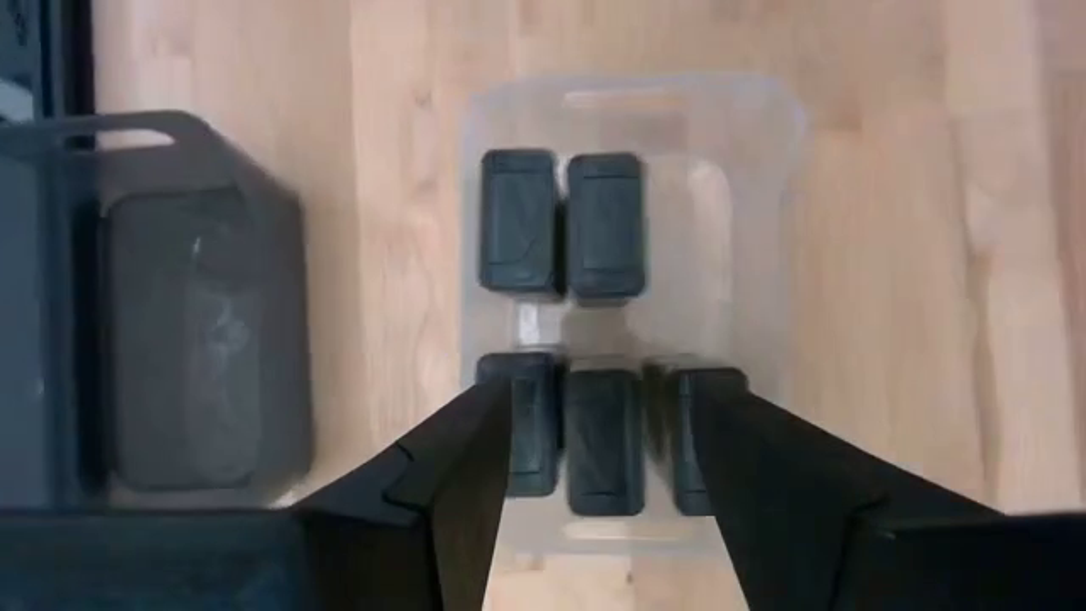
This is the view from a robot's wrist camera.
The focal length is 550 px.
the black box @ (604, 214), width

Roughly 30 millimeters.

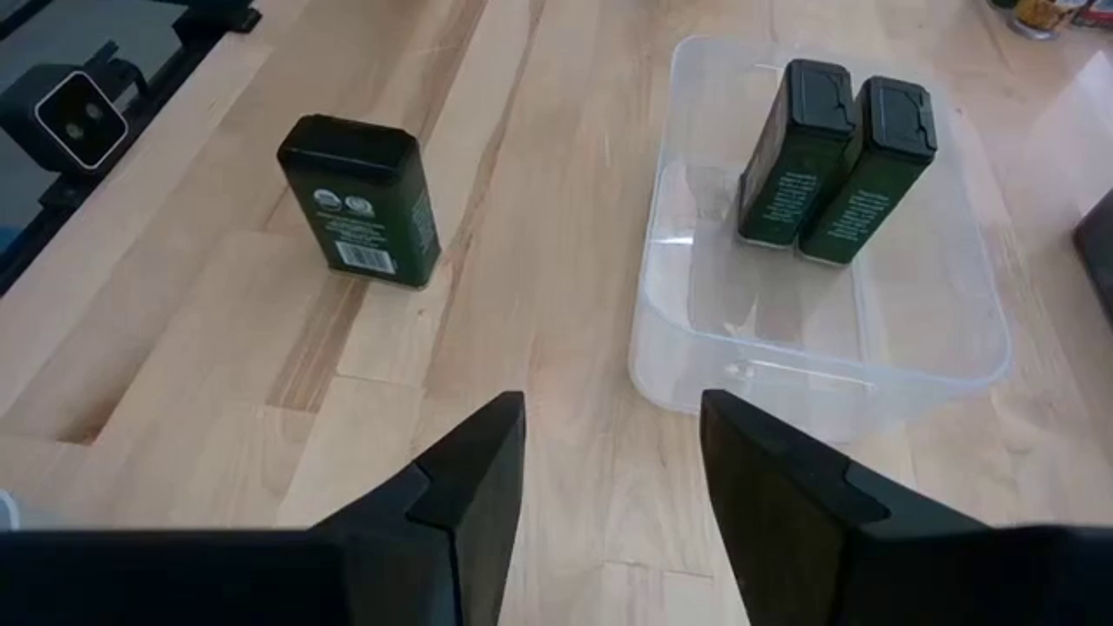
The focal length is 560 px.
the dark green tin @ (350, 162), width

Roughly 60 millimeters.

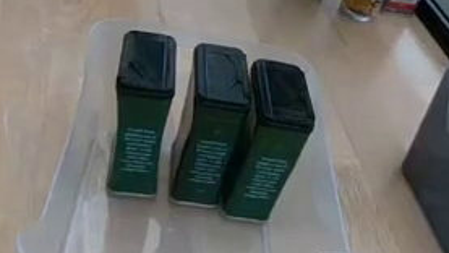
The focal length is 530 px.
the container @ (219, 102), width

Roughly 33 millimeters.

